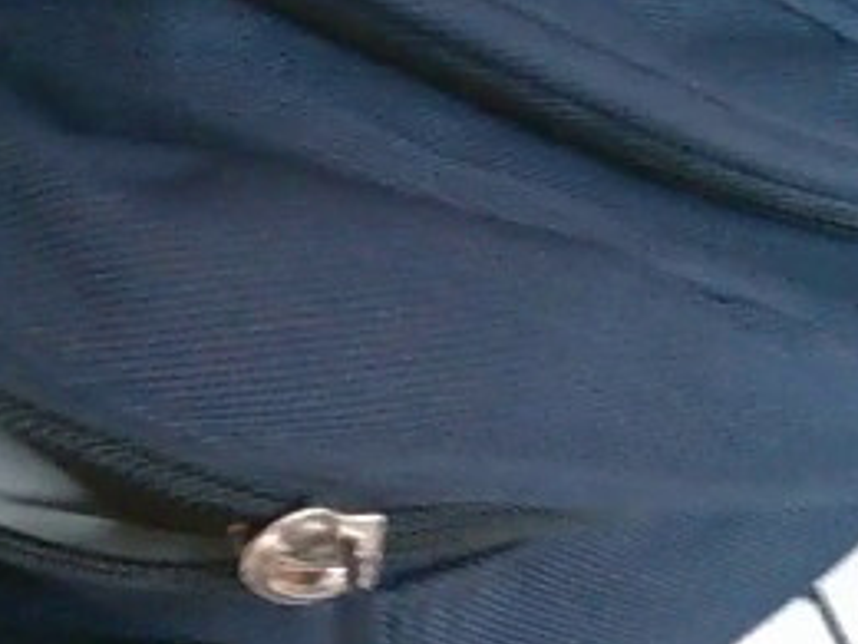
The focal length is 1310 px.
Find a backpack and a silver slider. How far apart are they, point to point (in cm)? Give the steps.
Backpack: at (298, 140), depth ≈ 10.8 cm
Silver slider: at (311, 556), depth ≈ 11.2 cm
Offset across the image ≈ 3.5 cm
Depth offset = 11.2 - 10.8 = 0.4 cm
Total distance = √(offset across the image² + depth offset²) = √(3.5² + 0.4²) = 3.5 cm
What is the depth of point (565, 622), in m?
0.14
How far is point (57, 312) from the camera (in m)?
0.10
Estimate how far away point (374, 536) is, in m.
0.12
